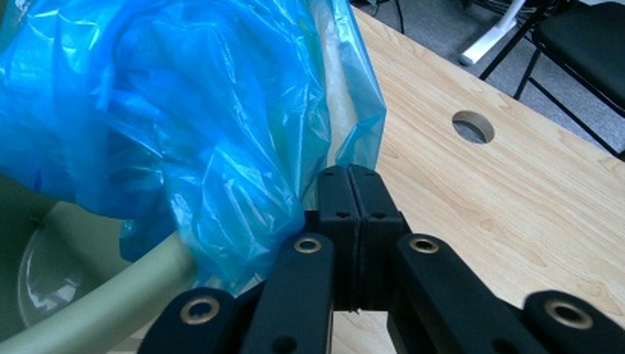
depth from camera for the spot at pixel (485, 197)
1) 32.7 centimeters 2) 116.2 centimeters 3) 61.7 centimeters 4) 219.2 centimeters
1
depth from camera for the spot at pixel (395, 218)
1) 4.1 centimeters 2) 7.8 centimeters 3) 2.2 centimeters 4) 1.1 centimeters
2
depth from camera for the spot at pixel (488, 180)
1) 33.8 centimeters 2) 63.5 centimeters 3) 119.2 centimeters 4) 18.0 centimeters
1
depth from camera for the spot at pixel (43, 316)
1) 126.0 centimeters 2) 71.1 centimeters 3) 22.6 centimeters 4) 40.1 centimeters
3
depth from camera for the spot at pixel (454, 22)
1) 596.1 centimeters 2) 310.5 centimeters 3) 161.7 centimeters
3
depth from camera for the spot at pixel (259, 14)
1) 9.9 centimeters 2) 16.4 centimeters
1
